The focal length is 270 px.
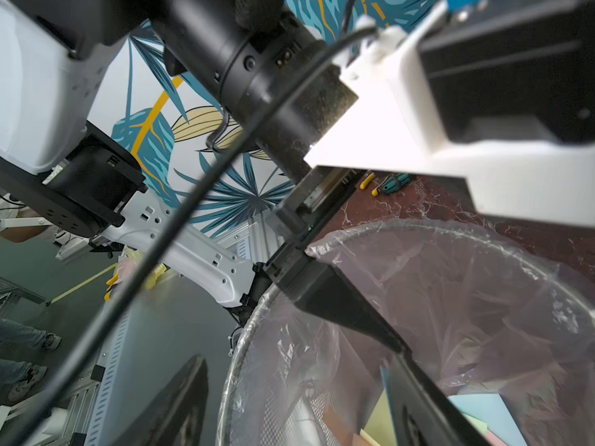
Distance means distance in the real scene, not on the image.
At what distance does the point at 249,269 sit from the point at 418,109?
1.210 feet

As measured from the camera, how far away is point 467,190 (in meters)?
0.071

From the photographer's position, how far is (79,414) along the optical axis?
2.015 feet

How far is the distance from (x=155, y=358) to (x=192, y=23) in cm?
66.9

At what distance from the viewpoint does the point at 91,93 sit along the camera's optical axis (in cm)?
18.5

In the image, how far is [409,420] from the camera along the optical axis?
3.27 inches

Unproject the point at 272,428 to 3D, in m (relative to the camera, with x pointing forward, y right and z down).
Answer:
(0.214, -0.019, 0.147)

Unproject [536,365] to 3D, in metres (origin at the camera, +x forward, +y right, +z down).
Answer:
(0.189, 0.164, 0.091)

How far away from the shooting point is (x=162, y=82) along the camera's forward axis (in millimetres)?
513

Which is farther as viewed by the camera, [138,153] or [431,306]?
[138,153]

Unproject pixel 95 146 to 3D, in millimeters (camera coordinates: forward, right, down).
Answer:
(292, -220, -78)

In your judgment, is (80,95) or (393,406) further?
(80,95)

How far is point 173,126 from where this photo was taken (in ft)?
1.871

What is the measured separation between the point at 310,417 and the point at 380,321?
0.179 meters

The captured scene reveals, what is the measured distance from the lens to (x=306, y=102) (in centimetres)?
11.6

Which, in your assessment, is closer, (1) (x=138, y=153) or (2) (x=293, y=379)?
(2) (x=293, y=379)

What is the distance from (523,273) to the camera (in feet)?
0.561

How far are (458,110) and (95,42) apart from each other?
15.7 centimetres

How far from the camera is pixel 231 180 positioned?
0.677 metres

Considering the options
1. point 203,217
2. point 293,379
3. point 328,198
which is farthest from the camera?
point 203,217

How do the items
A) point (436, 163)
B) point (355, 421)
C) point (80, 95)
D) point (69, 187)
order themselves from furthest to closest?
point (355, 421) → point (69, 187) → point (80, 95) → point (436, 163)

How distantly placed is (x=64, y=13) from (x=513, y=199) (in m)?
0.184

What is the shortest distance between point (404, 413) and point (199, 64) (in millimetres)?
155
